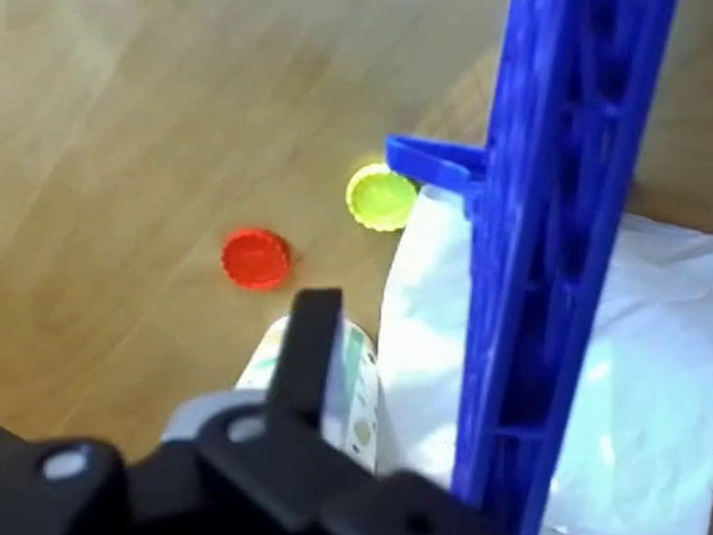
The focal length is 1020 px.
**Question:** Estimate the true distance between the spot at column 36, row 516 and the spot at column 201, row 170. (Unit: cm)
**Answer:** 37 centimeters

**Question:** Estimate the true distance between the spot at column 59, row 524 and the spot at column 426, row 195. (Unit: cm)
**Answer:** 35 centimeters

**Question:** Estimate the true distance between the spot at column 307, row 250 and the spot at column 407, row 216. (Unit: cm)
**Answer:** 5 centimeters

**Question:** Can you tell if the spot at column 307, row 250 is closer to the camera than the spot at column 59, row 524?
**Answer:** no

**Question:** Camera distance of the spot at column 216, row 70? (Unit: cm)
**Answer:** 43 centimeters

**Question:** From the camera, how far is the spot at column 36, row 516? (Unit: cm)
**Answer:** 10 centimeters

